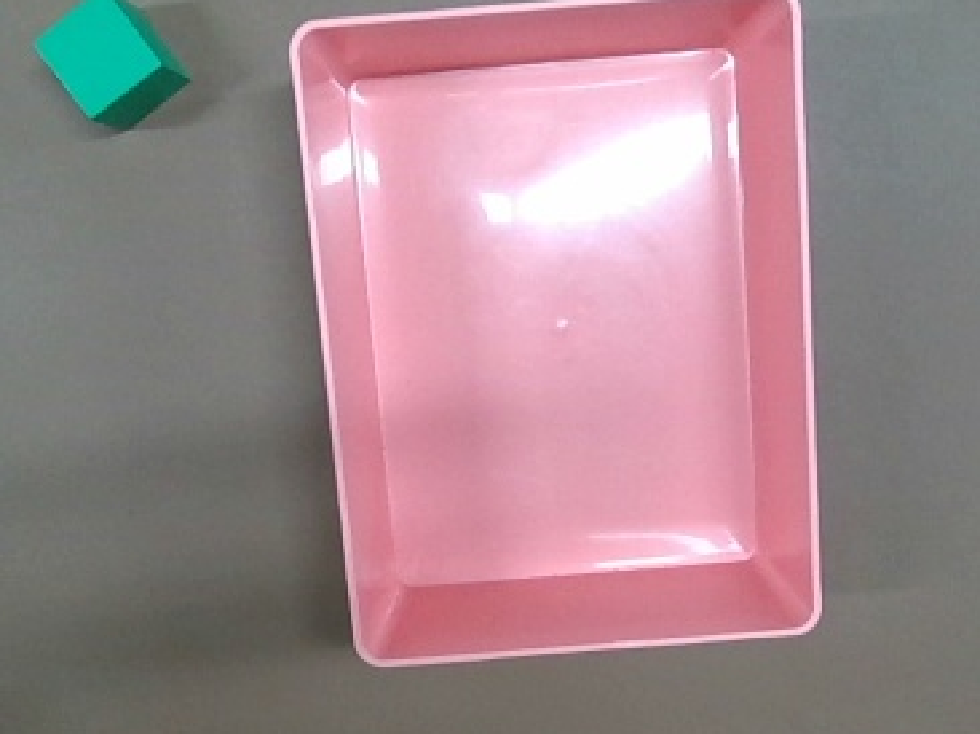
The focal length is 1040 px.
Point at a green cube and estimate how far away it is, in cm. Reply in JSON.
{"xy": [105, 54], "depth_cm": 53.2}
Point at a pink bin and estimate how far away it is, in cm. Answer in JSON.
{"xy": [558, 188], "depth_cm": 59.1}
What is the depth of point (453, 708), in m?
0.65
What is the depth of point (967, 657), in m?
0.64
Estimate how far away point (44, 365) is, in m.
0.61
